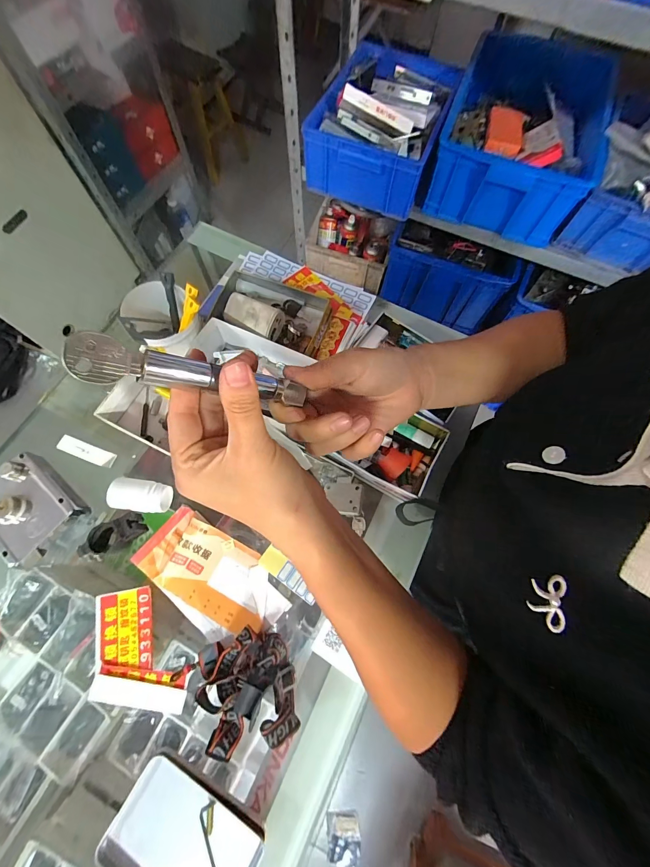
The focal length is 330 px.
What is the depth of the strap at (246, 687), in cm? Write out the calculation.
Edges: (229, 643), (229, 760)
Actual size ≈ 12.0 cm
Apparent size = 760 − 643 = 117 px
Depth = focal length × actual size / apparent size = 330 × 12.0 / 117 = 33.8 cm
